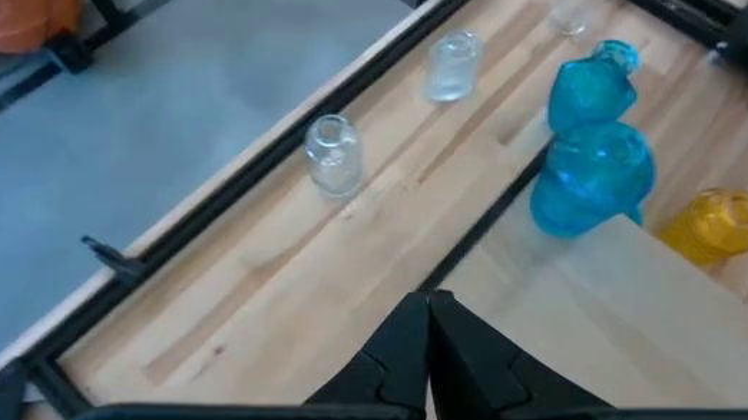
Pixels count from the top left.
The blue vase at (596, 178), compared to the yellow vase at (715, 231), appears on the left side in the image.
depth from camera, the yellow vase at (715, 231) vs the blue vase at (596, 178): farther
